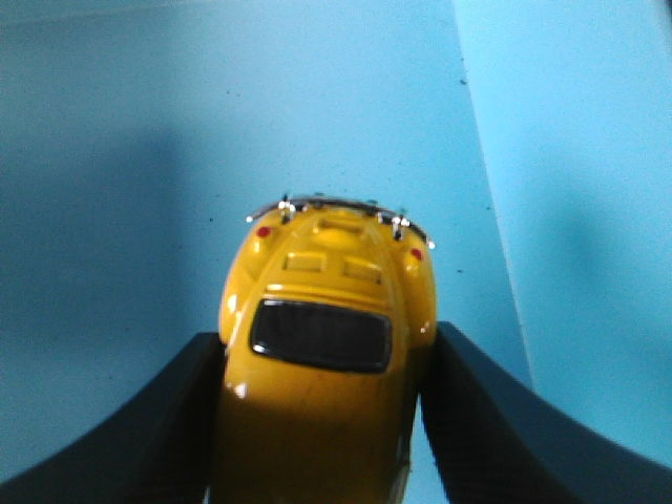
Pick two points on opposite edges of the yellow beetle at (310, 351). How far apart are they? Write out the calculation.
Actual size ≈ 4.1 cm
Edges: (226, 347), (427, 358)
Size in the image = √((427 - 226)² + (358 - 347)²) = 201 px
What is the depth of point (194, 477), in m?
0.09
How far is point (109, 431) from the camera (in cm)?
7.4
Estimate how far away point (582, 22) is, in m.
0.14
